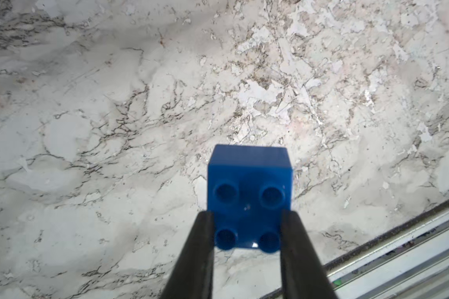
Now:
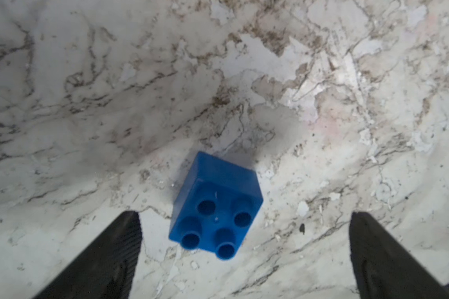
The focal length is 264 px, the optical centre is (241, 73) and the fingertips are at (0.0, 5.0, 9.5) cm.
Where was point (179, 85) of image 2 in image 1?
[216, 107]
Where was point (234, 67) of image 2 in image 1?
[244, 96]
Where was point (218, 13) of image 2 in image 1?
[235, 70]
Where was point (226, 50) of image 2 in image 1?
[239, 88]
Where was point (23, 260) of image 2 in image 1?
[132, 208]
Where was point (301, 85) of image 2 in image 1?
[279, 104]
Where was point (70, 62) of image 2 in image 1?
[165, 97]
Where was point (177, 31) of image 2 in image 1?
[215, 80]
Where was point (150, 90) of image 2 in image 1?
[202, 110]
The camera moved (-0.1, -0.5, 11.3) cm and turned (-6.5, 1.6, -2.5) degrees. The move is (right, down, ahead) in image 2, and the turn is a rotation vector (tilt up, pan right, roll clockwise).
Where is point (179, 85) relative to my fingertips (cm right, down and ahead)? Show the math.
Same point in image 1: (216, 107)
Lens distortion: small
With the camera's turn undone = (216, 107) rotated by (6.5, -1.6, 2.5) degrees = (208, 76)
Disparity in x = 208 - 179 = 29 px
Pixels from centre = 208 - 241 = -33 px
Depth = (focal length × move right - pixels from centre × move ahead) / disparity = (264 × (-0.1) - (-33) × 11.3) / 29 = (-26.4 - (-372.9)) / 29 = 346.5 / 29 = 11.9 cm
Right of the camera = (x - centre x) × depth / focal length = (179 - 241) × 11.9 / 264 = -2.8 cm
Down from the camera = (y - centre y) × depth / focal length = (85 - 73) × 11.9 / 264 = 0.5 cm
Offset = (right, down, depth) - fingertips = (-2.8, 0.5, 11.9) - (0.0, 5.0, 9.5) = (-2.8, -4.5, 2.4) cm
Would closing now pinch that exact spot? no
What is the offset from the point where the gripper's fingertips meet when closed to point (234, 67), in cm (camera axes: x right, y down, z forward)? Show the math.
Same point in image 1: (244, 96)
Lens distortion: small
With the camera's turn undone = (244, 96) rotated by (6.5, -1.6, 2.5) degrees = (236, 66)
Disparity in x = 236 - 234 = 2 px, too small to triangulate
Depth by eye ≈ 11.7 cm
Right of the camera = (x - centre x) × depth / focal length = (234 - 241) × 11.7 / 264 = -0.3 cm
Down from the camera = (y - centre y) × depth / focal length = (67 - 73) × 11.7 / 264 = -0.3 cm
Offset = (right, down, depth) - fingertips = (-0.3, -0.3, 11.7) - (0.0, 5.0, 9.5) = (-0.3, -5.3, 2.2) cm
Would closing now pinch that exact spot? no
